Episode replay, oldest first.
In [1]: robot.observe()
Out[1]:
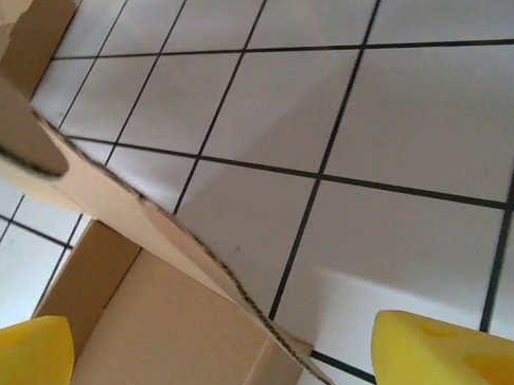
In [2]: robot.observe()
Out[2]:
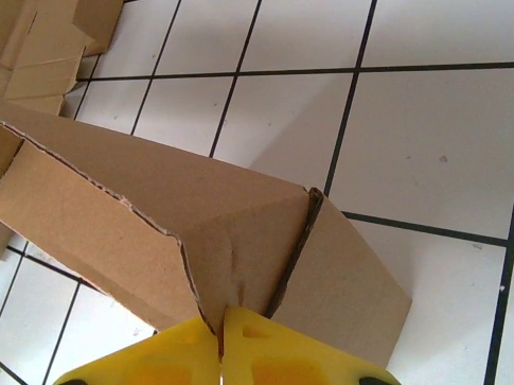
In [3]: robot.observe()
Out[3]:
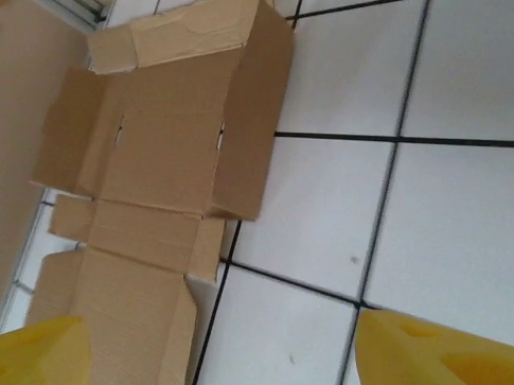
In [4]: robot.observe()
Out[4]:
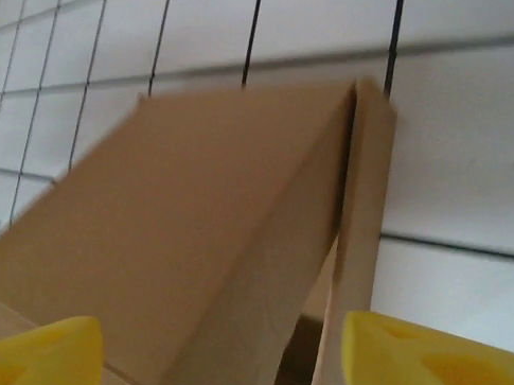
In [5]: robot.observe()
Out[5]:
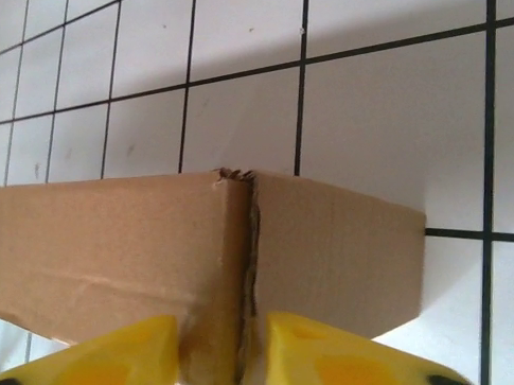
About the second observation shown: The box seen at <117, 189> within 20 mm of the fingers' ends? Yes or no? No
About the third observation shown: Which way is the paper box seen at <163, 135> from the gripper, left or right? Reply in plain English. Horizontally, the paper box seen at <163, 135> is offset from the gripper to the left.
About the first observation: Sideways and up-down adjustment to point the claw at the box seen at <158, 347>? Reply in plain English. In the wrist camera view, aligning the jaws with the box seen at <158, 347> takes a move of 36 mm to the left and 145 mm down.
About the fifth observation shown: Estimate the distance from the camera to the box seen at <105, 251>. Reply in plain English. The camera sees the box seen at <105, 251> at a depth of 118 mm.
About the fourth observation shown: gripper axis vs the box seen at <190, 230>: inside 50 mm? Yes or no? Yes
